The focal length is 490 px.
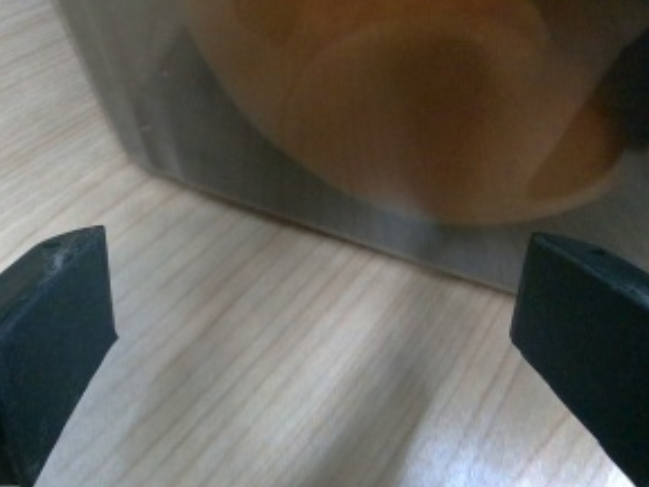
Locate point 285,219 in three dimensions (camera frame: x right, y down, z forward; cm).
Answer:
(-1.2, -0.7, 14.3)

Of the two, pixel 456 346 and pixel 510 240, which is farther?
pixel 456 346

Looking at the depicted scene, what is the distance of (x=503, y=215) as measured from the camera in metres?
0.106

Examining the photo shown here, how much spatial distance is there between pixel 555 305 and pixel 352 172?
0.171ft

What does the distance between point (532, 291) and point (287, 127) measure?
0.201ft

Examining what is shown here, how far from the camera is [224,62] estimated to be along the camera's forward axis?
102mm

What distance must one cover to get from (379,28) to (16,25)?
0.147 metres

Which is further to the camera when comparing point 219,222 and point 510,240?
point 219,222

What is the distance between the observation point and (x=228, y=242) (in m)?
0.136

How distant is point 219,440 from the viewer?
4.39 inches

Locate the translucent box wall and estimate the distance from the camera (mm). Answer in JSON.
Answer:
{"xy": [420, 93], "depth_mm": 97}

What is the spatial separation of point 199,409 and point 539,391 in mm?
87

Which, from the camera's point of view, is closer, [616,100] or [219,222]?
[616,100]

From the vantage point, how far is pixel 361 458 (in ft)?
0.380

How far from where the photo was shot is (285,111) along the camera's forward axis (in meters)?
0.109

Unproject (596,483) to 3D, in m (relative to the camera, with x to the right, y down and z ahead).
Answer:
(0.064, 0.057, 0.124)

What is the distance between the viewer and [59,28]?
16.6 centimetres

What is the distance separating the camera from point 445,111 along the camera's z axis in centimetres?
10.0
